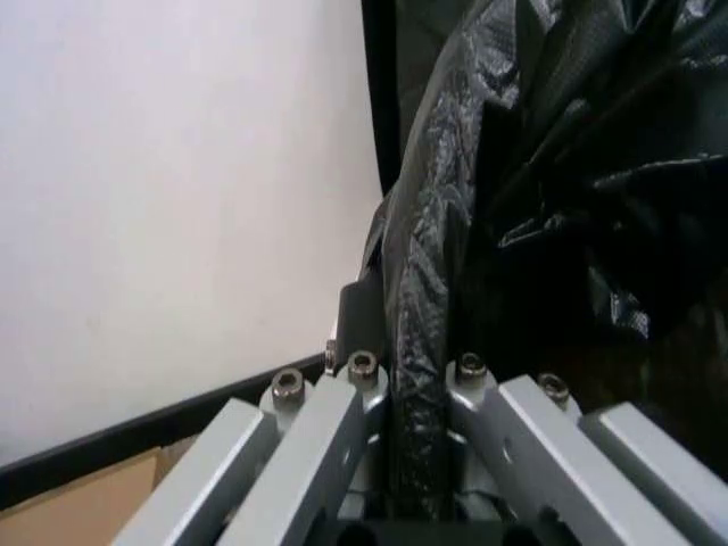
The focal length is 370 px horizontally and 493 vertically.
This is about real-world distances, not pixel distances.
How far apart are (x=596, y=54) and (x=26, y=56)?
0.442 metres

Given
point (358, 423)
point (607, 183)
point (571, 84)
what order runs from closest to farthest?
1. point (358, 423)
2. point (571, 84)
3. point (607, 183)

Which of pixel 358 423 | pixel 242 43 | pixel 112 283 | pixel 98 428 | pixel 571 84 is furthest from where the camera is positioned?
pixel 98 428

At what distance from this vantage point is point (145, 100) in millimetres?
364

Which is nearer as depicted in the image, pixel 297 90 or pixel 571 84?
pixel 571 84

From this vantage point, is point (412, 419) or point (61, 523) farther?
point (61, 523)

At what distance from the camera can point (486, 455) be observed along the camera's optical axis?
0.087 metres

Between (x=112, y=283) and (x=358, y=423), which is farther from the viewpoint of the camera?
(x=112, y=283)

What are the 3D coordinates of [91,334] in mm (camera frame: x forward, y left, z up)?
(451, 333, -55)

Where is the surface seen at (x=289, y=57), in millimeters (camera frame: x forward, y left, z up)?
(380, 74, 170)

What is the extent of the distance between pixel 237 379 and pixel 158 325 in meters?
0.122

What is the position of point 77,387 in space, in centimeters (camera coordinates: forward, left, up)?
(47.7, 37.0, -10.9)

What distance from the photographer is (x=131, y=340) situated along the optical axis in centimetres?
46.9

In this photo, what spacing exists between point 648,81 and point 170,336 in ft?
1.668

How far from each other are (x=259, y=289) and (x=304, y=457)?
17.03 inches

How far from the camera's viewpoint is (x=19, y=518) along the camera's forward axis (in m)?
0.428

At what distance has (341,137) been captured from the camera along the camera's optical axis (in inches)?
16.76

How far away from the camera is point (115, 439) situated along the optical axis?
0.519 meters

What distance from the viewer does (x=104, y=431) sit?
0.515 m

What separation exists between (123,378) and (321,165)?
341 millimetres

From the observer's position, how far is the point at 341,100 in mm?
410

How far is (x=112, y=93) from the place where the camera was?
35.5 cm

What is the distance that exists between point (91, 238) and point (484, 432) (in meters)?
0.461
